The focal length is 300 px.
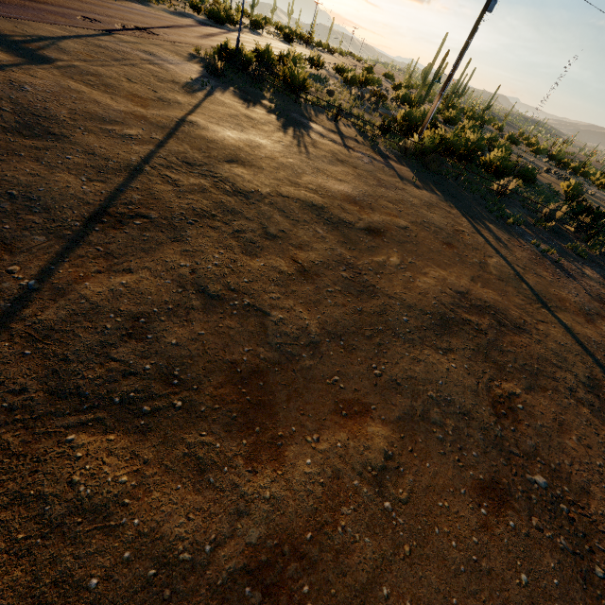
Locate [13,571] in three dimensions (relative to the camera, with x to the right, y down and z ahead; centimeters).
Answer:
(-202, 188, 211)

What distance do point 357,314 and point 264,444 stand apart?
2864 mm

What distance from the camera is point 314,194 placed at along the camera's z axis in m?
8.33

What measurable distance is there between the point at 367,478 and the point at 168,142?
847 cm

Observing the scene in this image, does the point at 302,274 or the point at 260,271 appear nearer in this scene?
the point at 260,271

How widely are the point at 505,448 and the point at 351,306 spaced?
306 centimetres

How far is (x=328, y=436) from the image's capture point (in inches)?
142

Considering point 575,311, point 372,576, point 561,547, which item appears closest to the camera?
point 372,576

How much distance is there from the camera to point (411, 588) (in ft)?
9.18

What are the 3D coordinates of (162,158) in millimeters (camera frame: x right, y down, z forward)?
(-3234, -3321, 6969)

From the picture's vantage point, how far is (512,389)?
5266 millimetres

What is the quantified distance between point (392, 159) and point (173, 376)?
1543 cm

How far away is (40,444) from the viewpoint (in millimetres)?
2664

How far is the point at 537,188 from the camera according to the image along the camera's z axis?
23547 mm

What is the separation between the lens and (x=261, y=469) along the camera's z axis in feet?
10.2

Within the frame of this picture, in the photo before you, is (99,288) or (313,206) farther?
(313,206)

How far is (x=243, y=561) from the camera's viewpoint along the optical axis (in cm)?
254

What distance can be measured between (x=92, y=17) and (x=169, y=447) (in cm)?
2148

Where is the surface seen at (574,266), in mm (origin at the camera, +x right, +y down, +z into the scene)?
(10929, -1463, 12164)

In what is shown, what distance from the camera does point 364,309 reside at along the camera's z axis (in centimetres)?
555

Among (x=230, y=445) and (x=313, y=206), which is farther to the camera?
(x=313, y=206)

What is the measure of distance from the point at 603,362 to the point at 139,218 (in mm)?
10419

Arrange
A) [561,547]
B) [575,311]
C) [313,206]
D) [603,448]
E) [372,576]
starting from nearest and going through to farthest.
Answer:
[372,576] < [561,547] < [603,448] < [313,206] < [575,311]
